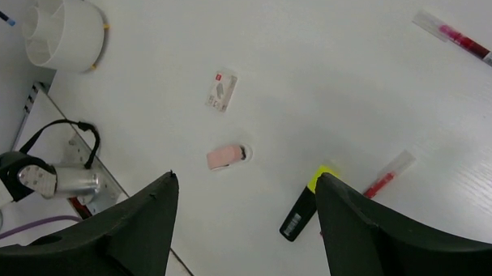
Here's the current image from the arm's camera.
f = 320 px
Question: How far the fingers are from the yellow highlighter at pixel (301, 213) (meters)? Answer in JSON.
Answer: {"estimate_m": 0.265}

